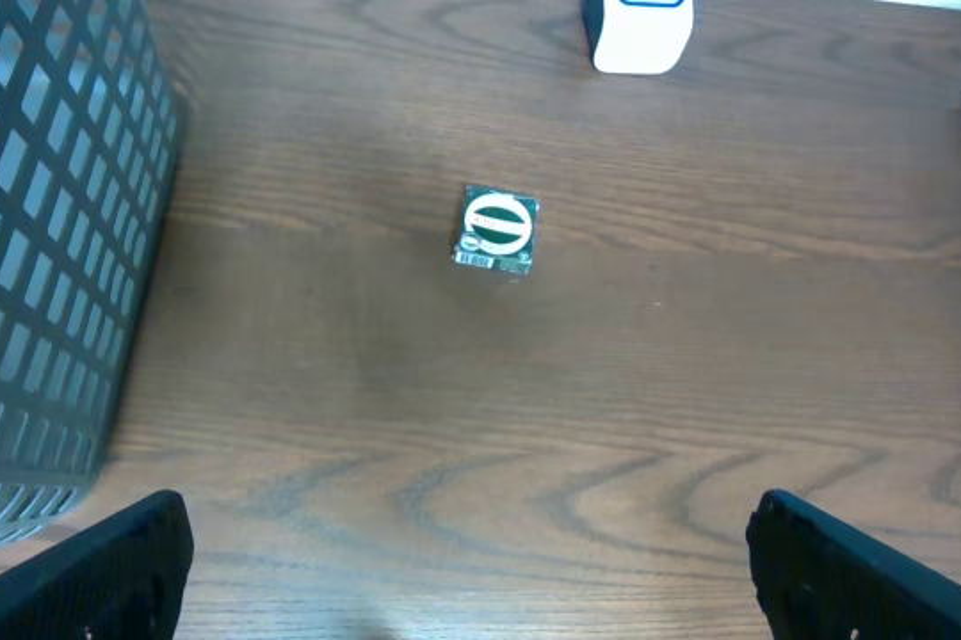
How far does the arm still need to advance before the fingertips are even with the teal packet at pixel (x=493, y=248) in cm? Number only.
38.2
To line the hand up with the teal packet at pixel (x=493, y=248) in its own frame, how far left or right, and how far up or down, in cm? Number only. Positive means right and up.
[2.4, -8.4]
